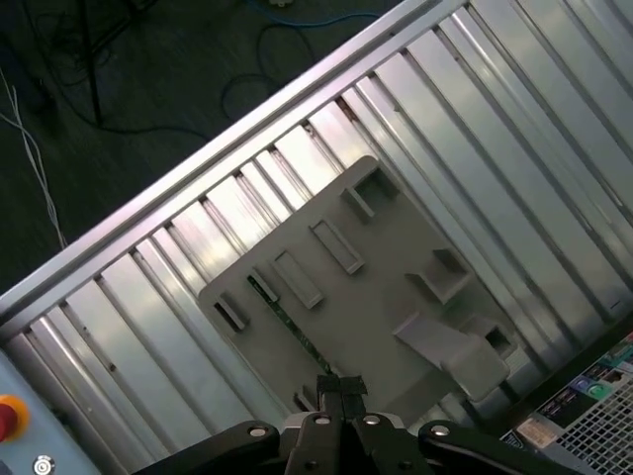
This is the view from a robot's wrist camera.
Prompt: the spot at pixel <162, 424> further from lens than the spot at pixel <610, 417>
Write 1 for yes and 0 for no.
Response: 1

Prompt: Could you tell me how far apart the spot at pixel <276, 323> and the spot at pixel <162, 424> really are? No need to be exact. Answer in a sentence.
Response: The distance is about 139 mm.

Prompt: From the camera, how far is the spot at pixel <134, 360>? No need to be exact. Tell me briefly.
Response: Roughly 356 mm.

